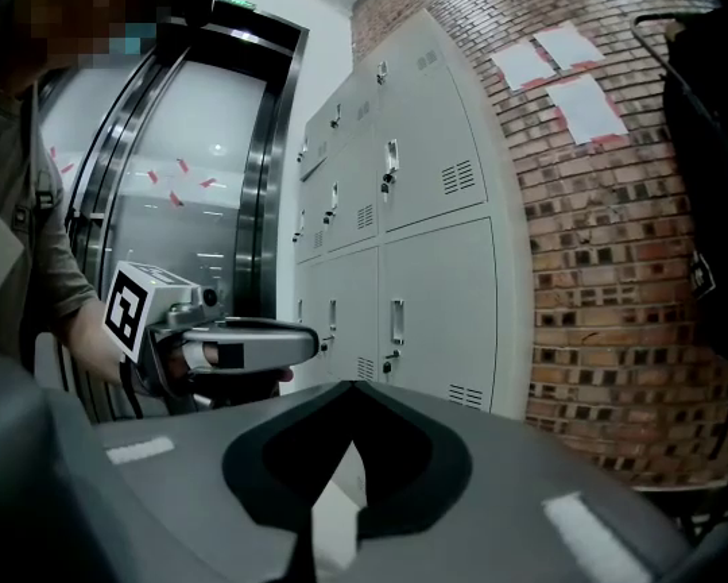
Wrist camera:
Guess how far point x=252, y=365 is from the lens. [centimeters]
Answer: 13.8 cm.
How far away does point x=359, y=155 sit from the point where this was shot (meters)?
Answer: 0.651 m.
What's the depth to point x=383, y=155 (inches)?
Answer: 21.8 in.
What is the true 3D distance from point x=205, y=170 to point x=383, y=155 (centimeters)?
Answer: 121.6 cm.
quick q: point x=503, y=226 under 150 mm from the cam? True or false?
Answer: False.
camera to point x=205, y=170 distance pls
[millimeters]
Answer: 984 mm.
